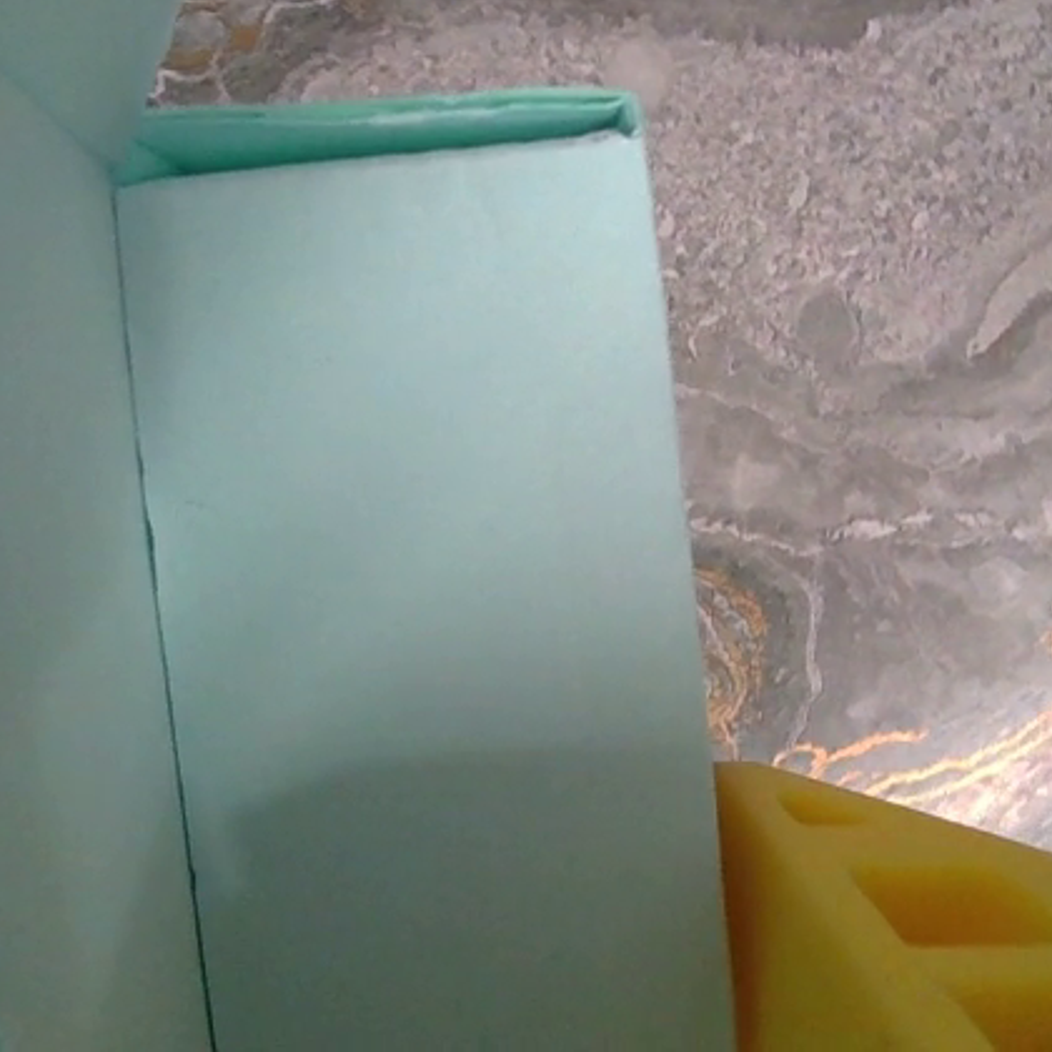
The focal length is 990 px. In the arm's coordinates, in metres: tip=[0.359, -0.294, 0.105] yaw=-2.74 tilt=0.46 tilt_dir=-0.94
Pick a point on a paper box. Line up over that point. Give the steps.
Paper box: pixel (304, 574)
Going straight down, the gripper lands at: (462, 822)
Error right in the picture: about -0.008 m
Error up in the picture: about 0.026 m
Picture right, in the arm's axes = (cos(yaw), sin(yaw)) = (cos(-2.74), sin(-2.74)) = (-0.920, -0.391)
Picture up, in the arm's axes = (-sin(yaw), cos(yaw)) = (0.391, -0.920)
Move = error right * picture right + error up * picture up = -0.008 * (-0.920, -0.391) + 0.026 * (0.391, -0.920) = (0.018, -0.021) m
Goal = tip + move = (0.359, -0.294) + (0.018, -0.021) = (0.377, -0.315) m
Distance to move = sqrt(0.018^2 + (-0.021)^2) = 0.028 m
Lined up already (within 0.02 m)? 0.028 >= 0.02, so no
